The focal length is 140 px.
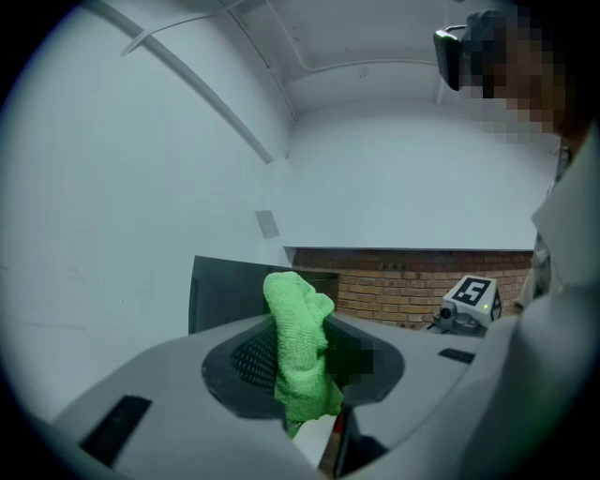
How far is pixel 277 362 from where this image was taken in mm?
93

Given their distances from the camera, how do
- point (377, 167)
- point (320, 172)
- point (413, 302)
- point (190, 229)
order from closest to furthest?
point (190, 229)
point (413, 302)
point (377, 167)
point (320, 172)

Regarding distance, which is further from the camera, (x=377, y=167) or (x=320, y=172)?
(x=320, y=172)

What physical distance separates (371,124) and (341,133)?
31.2 cm

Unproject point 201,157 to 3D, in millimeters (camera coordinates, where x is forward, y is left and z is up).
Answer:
(589, 512, 444)

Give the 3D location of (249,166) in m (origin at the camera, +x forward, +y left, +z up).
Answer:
(0.942, 0.362, 0.557)

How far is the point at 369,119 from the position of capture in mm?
1049

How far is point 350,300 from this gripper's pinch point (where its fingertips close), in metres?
0.99

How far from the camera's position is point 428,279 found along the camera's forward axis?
75.9cm

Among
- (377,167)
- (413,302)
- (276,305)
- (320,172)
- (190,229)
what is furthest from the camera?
(320,172)

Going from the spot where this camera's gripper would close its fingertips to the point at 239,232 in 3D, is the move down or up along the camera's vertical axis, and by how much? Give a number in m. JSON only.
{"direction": "up", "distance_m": 0.111}

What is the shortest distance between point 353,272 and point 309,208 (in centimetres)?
58.5

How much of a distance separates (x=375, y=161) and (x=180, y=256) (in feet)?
4.60

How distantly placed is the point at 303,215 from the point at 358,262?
0.55 m

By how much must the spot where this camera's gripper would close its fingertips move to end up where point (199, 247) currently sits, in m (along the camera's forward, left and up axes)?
(0.519, 0.511, 0.027)

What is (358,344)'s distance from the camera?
0.221 ft

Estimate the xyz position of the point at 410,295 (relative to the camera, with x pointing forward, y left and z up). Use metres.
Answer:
(0.790, -0.761, -0.371)

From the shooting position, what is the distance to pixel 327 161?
1.11 m

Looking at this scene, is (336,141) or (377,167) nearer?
(377,167)

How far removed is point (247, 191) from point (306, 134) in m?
0.98

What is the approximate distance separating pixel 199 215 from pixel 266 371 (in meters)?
0.76

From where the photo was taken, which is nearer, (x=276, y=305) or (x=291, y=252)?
(x=276, y=305)

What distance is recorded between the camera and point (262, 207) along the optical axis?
39.55 inches

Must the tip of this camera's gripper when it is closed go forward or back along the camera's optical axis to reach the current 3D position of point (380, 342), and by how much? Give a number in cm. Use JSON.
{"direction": "back", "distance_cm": 5.4}

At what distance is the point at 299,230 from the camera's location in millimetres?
1065

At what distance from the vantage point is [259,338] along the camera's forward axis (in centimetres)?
7.6

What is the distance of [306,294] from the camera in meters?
0.11
